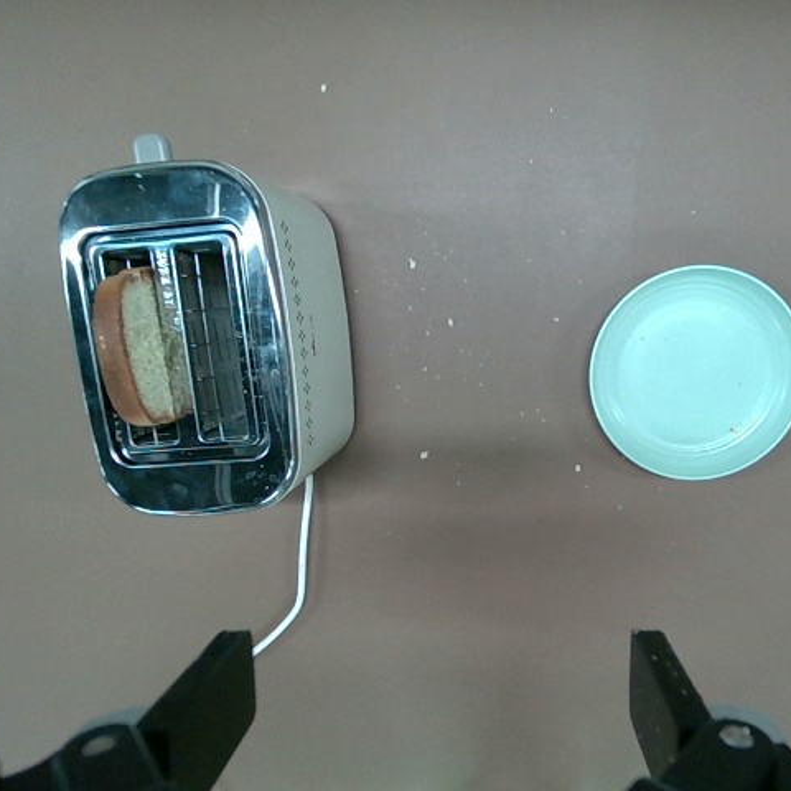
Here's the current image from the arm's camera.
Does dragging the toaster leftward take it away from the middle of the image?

Yes.

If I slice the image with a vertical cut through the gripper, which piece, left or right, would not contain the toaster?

Right.

